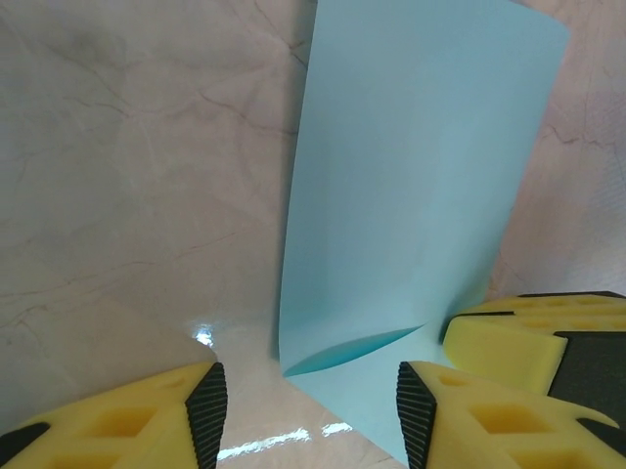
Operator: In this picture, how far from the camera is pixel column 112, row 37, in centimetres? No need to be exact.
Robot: Approx. 6 centimetres
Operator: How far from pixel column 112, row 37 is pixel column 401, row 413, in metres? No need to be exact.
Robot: Approx. 0.10 metres
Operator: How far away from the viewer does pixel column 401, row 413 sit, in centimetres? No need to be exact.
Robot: Approx. 9 centimetres
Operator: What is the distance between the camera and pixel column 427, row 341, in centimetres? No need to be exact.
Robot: Approx. 14 centimetres
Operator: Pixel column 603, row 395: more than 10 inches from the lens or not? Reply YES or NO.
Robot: NO
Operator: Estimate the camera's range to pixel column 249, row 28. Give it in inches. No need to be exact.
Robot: Approx. 3 inches
